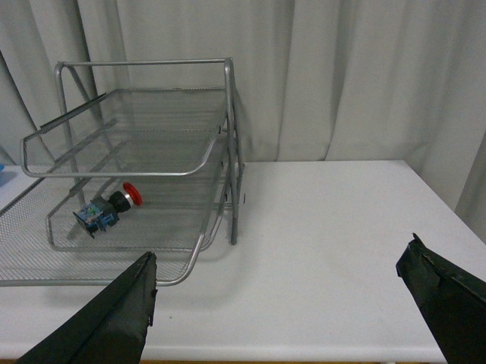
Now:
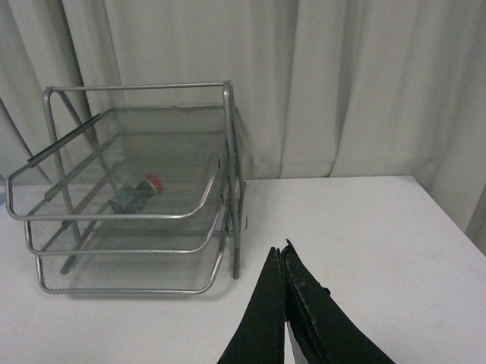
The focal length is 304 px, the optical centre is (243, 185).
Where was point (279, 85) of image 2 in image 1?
[277, 68]
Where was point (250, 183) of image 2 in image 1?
[248, 165]
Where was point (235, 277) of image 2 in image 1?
[232, 243]
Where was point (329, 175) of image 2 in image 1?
[324, 158]
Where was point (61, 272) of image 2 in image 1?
[69, 238]
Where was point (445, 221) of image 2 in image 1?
[433, 199]
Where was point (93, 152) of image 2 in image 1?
[99, 129]
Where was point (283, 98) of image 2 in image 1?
[281, 82]
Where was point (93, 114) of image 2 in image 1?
[99, 94]
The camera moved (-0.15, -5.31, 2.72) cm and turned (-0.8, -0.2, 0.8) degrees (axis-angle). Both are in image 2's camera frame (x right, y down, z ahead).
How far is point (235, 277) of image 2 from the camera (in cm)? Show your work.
Same point in image 1: (232, 243)
Lens distortion: small
Corrected for the turn = (232, 243) rotated by (0.8, 0.2, -0.8) degrees = (234, 239)
Disparity in y = 239 - 277 = -38 px
Pixels from centre = 239 - 185 = 54 px
Depth = (focal length * move down - pixels from centre * move ahead) / disparity = (304 * (-5.31) - 54 * 2.72) / (-38) = (-1614.24 - 146.88) / (-38) = -1761.12 / (-38) = 46.3 cm
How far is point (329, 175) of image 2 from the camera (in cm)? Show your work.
Same point in image 1: (324, 158)
Lens distortion: small
Corrected for the turn = (324, 158) rotated by (0.8, 0.2, -0.8) degrees = (325, 153)
Disparity in y = 153 - 175 = -22 px
Pixels from centre = 153 - 185 = -32 px
Depth = (focal length * move down - pixels from centre * move ahead) / disparity = (304 * (-5.31) - (-32) * 2.72) / (-22) = (-1614.24 - (-87.04)) / (-22) = -1527.2 / (-22) = 69.4 cm
